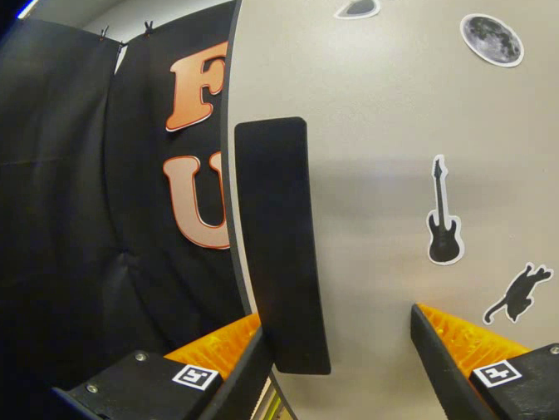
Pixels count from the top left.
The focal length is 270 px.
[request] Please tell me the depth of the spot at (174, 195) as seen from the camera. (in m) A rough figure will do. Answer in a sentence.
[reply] The spot at (174, 195) appears at a camera distance of 0.64 metres.
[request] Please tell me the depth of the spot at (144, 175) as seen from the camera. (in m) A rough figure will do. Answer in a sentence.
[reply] The spot at (144, 175) appears at a camera distance of 0.65 metres.
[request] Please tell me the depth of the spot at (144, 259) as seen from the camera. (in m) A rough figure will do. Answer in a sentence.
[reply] The spot at (144, 259) appears at a camera distance of 0.68 metres.
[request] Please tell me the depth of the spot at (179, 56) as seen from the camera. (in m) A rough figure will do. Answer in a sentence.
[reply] The spot at (179, 56) appears at a camera distance of 0.60 metres.
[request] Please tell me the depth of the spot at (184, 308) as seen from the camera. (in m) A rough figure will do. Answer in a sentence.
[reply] The spot at (184, 308) appears at a camera distance of 0.68 metres.
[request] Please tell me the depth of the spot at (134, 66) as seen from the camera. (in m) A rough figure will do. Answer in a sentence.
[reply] The spot at (134, 66) appears at a camera distance of 0.63 metres.
